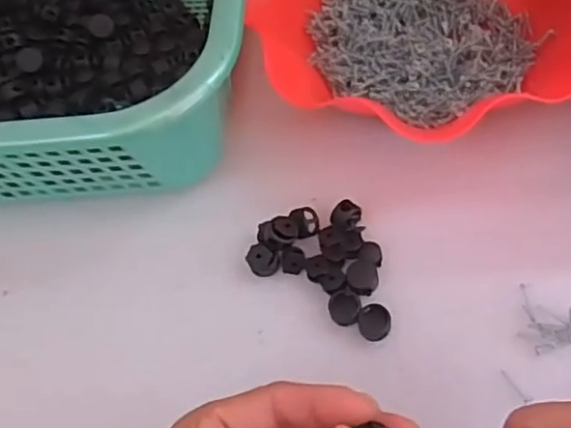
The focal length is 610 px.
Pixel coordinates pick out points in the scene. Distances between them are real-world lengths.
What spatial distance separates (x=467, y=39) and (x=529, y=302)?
0.166 m

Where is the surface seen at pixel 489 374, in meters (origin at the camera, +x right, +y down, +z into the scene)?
(0.100, 0.079, 0.297)

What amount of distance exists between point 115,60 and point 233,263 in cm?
17.0

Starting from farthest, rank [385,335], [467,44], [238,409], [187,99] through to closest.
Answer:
[467,44] → [385,335] → [187,99] → [238,409]

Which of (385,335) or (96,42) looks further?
(96,42)

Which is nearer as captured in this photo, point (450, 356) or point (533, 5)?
point (450, 356)

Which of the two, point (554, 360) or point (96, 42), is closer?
point (554, 360)

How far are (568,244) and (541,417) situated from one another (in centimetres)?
14.4

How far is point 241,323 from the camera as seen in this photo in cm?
33.5

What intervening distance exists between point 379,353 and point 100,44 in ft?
0.917

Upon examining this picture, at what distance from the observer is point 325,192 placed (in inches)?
14.59

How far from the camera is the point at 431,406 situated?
297 mm

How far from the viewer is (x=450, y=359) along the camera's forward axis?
306 mm

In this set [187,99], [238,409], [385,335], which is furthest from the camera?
[385,335]

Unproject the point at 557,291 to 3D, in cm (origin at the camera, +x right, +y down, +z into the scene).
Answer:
(14.3, 4.1, 30.9)

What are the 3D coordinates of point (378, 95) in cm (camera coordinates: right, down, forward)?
(5.6, -7.1, 36.1)

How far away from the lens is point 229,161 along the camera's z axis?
0.387 meters

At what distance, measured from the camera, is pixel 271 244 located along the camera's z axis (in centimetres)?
33.8

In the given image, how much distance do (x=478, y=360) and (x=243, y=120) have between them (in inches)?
8.16

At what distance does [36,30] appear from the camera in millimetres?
446

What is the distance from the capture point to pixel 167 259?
0.361 metres

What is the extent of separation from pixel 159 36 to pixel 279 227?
6.72 inches

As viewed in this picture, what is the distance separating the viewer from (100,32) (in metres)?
0.430
